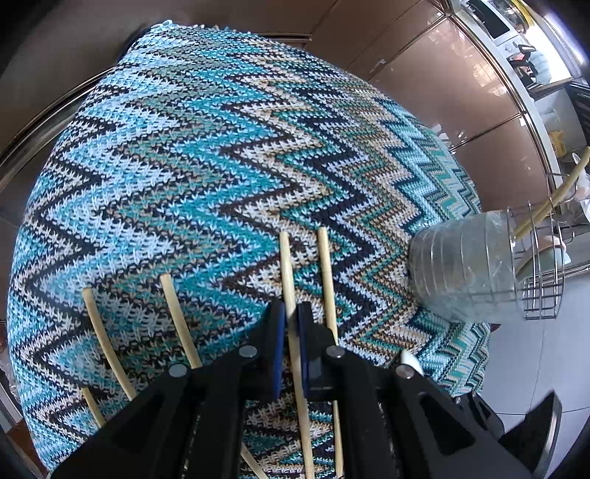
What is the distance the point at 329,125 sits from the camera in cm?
16.8

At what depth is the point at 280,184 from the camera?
13.6 centimetres

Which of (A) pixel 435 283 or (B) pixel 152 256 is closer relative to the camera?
(B) pixel 152 256

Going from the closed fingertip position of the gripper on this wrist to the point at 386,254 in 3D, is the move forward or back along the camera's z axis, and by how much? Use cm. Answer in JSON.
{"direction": "forward", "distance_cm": 3.7}

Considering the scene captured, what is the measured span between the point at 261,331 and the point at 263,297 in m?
0.03

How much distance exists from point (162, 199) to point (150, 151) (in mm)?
33

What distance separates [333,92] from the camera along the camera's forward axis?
0.600ft

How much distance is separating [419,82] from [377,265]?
3.039 feet

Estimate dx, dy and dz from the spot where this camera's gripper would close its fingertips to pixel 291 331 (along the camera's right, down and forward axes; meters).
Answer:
(0.000, 0.012, -0.011)

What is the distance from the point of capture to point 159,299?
0.10 m

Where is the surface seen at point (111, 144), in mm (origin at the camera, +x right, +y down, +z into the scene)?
(-108, -62, 92)

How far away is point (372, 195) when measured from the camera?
0.17 meters

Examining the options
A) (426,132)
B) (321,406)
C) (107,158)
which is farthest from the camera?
(426,132)

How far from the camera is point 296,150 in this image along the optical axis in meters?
0.15

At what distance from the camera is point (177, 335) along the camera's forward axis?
9.6 centimetres

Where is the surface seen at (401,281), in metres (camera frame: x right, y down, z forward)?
(0.089, 0.028, 0.169)

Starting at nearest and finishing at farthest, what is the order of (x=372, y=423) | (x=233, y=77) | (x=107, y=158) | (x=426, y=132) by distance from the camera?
(x=372, y=423)
(x=107, y=158)
(x=233, y=77)
(x=426, y=132)

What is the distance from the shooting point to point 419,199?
8.23 inches

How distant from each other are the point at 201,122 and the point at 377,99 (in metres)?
0.21

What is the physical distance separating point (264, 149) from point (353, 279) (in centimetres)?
10.4

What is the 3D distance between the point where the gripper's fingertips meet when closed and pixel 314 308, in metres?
0.01

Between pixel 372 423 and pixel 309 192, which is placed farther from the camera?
pixel 309 192

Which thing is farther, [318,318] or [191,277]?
[318,318]

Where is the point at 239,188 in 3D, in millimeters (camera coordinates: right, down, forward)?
(-30, -34, 124)

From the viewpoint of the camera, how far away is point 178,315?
0.316 ft

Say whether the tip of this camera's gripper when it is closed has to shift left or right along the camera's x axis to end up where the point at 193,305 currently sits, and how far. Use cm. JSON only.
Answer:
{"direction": "left", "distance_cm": 4.9}

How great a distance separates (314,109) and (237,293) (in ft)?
0.52
